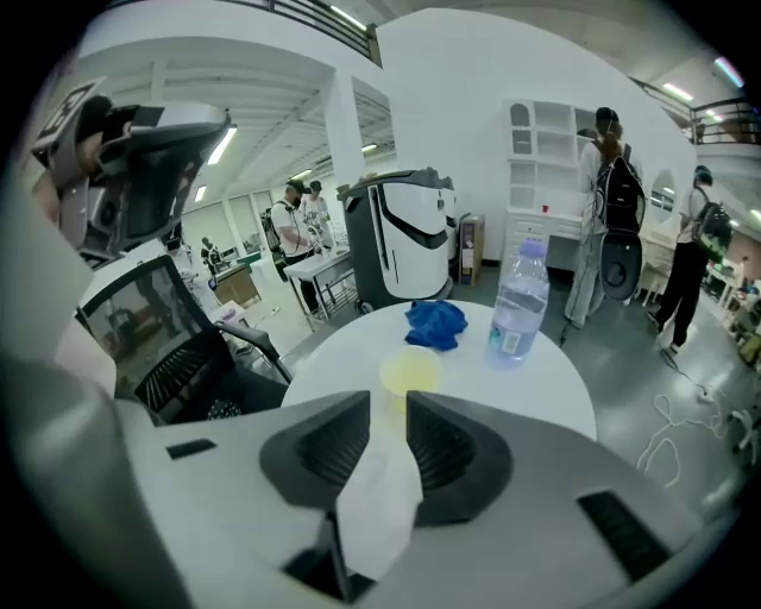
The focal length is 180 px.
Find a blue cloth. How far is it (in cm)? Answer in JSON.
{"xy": [436, 320], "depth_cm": 30.6}
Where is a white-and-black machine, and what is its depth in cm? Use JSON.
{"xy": [395, 214], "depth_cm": 99.0}
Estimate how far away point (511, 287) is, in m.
0.189
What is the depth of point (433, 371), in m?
0.196
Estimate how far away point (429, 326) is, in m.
0.308
